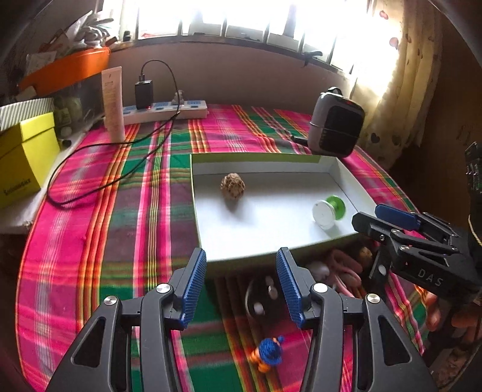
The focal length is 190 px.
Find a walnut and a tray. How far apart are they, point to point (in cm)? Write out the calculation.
Walnut: pixel (232, 186), depth ≈ 20.5 cm
Tray: pixel (346, 173), depth ≈ 26.6 cm
Offset across the image ≈ 18.5 cm
Depth offset = 26.6 − 20.5 = 6.1 cm
Distance = √(offset across the image² + depth offset²) = √(18.5² + 6.1²) = 19.5 cm
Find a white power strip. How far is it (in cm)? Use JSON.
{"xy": [166, 110], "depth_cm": 35.4}
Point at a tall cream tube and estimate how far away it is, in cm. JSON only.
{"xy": [114, 104], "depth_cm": 23.0}
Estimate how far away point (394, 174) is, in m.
0.790
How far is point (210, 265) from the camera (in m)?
0.134
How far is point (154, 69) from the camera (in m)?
0.409
